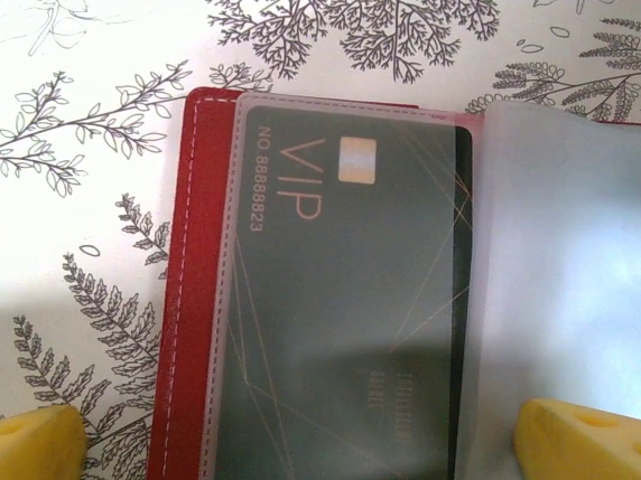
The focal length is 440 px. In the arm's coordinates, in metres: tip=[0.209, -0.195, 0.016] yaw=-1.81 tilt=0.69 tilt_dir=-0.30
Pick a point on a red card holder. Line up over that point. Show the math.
Red card holder: pixel (206, 134)
Where the gripper would land: (300, 423)
Gap right in the image ~ -0.022 m
Gap up in the image ~ 0.065 m
Image right, in the arm's axes = (cos(yaw), sin(yaw)) = (cos(-1.81), sin(-1.81)) = (-0.237, -0.972)
Image up, in the arm's axes = (-sin(yaw), cos(yaw)) = (0.972, -0.237)
Move = gap right * image right + gap up * image up = -0.022 * (-0.237, -0.972) + 0.065 * (0.972, -0.237) = (0.068, 0.006) m
New position = tip + move = (0.209, -0.195) + (0.068, 0.006) = (0.277, -0.189) m
Distance to move = sqrt(0.068**2 + 0.006**2) = 0.068 m
Lined up before moving (within 0.02 m)? 0.068 >= 0.02, so no
